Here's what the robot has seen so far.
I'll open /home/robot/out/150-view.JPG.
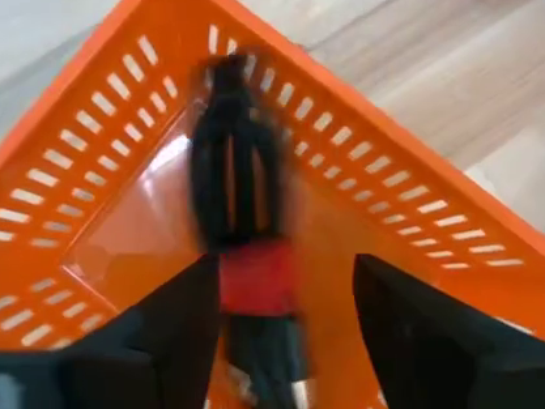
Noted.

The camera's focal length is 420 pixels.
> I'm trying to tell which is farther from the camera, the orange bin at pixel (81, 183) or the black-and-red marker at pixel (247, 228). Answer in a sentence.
The orange bin sits farther back.
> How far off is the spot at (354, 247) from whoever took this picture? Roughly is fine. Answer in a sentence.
It's roughly 169 mm from the lens.
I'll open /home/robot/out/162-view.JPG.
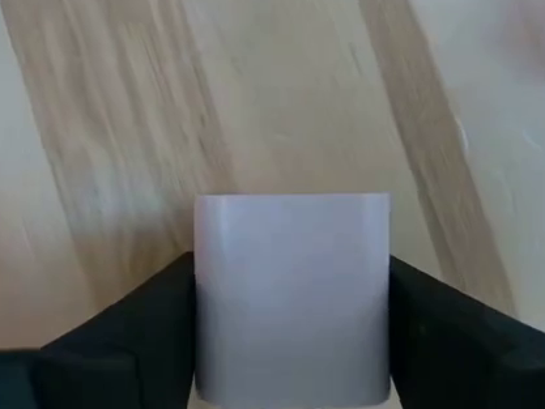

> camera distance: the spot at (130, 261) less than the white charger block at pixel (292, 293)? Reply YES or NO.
NO
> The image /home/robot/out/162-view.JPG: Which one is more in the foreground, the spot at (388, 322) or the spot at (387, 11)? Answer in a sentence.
That's the spot at (388, 322).
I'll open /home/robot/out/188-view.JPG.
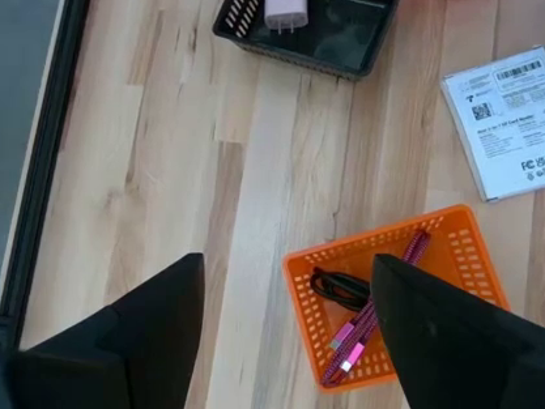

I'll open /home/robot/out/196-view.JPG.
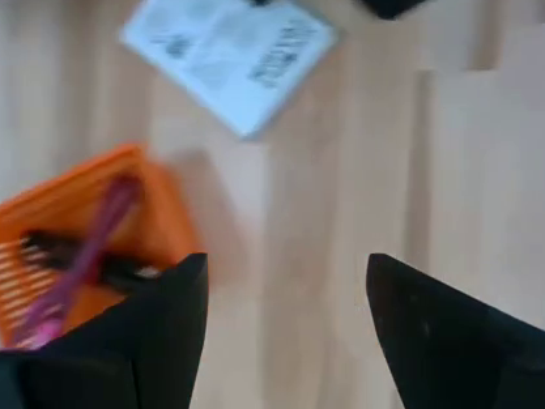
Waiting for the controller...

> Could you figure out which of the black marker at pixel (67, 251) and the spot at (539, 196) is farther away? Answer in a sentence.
It would be the black marker at pixel (67, 251).
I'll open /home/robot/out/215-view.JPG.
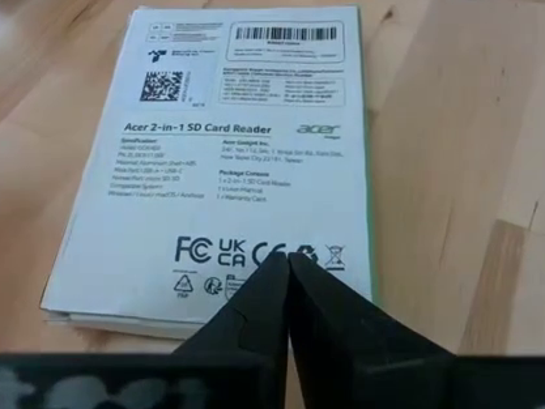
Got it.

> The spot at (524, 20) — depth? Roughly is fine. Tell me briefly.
Somewhere near 159 mm.
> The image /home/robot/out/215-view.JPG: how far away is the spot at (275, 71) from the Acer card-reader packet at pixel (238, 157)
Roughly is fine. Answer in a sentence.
My estimate is 37 mm.
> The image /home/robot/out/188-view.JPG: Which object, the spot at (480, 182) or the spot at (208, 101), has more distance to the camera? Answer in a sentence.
The spot at (208, 101) is the farther one.
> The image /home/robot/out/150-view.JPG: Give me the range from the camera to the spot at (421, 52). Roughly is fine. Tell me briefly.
Looks like 183 mm.
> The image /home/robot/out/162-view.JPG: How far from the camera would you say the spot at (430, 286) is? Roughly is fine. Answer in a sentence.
That's 85 mm.
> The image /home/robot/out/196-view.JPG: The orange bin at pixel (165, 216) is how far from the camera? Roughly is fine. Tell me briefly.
Roughly 248 mm from the viewpoint.
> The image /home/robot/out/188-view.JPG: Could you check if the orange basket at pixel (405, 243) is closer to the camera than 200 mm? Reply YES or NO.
NO
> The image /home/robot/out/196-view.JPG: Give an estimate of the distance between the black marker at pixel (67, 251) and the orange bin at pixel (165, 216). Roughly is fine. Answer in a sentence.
They're about 101 mm apart.
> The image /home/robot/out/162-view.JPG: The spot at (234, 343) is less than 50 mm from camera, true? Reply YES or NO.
NO
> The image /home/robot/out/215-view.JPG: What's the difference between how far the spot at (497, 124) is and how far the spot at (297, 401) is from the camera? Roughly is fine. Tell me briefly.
Around 31 mm deeper.
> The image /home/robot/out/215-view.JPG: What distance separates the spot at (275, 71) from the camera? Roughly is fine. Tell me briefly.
Somewhere near 147 mm.
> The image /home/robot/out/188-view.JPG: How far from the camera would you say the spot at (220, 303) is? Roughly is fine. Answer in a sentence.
I'd say 420 mm.
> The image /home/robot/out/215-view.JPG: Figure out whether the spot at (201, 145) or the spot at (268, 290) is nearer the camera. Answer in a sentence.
It's the spot at (268, 290).
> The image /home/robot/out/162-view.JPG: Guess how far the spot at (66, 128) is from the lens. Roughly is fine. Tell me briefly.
112 mm from the camera.
